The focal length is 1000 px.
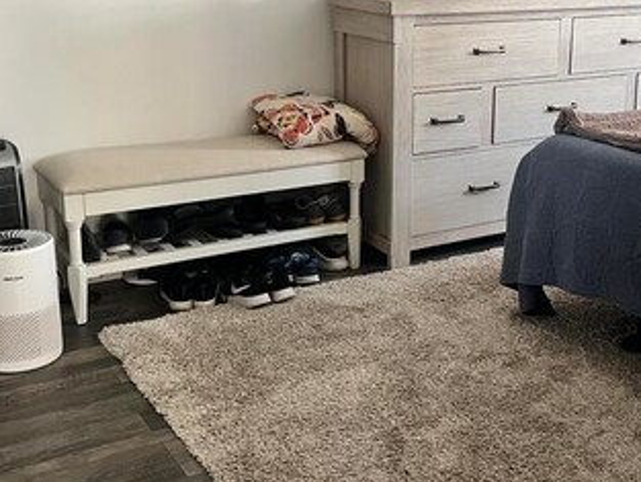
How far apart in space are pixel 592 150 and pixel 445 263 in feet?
3.30

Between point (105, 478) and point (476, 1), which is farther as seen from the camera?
point (476, 1)

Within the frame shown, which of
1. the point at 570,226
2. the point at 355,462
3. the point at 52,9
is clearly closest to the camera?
the point at 355,462

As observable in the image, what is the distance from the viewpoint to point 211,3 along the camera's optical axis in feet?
11.9

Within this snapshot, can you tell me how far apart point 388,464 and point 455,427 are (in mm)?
237

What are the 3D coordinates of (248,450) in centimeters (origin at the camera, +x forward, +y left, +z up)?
(247, 16, -49)

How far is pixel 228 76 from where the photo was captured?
12.2ft

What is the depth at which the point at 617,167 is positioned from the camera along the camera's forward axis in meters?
2.69

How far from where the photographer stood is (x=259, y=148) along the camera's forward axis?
139 inches

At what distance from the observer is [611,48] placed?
390cm

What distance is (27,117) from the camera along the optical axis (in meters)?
3.45

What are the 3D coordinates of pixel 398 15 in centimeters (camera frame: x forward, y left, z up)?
(339, -27, 78)

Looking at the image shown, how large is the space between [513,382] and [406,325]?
0.49 metres

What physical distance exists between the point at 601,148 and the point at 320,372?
102cm

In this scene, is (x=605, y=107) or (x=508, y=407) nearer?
(x=508, y=407)

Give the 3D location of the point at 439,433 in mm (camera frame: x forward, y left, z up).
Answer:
(2495, -295, -473)

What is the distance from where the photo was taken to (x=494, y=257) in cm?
373

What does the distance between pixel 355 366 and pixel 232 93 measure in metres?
1.33

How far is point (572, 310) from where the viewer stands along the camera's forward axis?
319 cm

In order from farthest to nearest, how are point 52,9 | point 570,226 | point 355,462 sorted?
point 52,9 → point 570,226 → point 355,462

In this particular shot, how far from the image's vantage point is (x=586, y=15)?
380 centimetres

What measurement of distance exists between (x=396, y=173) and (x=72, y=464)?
5.24ft

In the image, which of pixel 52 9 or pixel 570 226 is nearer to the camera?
pixel 570 226
